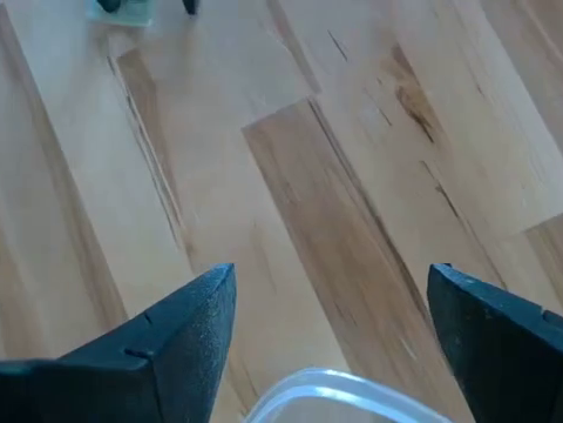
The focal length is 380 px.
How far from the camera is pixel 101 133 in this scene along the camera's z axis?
0.648ft

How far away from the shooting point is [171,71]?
196 millimetres

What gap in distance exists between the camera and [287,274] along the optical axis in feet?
0.60

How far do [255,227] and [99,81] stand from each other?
11.1 centimetres

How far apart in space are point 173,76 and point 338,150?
0.301 ft

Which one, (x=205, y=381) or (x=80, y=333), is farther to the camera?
(x=80, y=333)

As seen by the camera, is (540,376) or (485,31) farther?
(485,31)

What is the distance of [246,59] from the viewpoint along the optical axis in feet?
0.63

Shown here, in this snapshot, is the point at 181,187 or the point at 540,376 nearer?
the point at 540,376

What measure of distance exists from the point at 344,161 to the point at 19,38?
0.18 m

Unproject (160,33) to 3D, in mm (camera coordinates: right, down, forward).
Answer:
(-62, -91, 198)

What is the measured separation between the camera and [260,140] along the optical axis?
188 millimetres

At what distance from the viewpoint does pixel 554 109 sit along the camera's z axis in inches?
6.77

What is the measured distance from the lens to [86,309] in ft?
0.63

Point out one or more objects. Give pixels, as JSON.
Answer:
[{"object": "clear container", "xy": [329, 394]}]

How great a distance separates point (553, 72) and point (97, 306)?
24.7cm

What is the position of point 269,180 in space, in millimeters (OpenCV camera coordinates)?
(-6, -15, 186)

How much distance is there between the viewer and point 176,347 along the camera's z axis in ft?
0.22
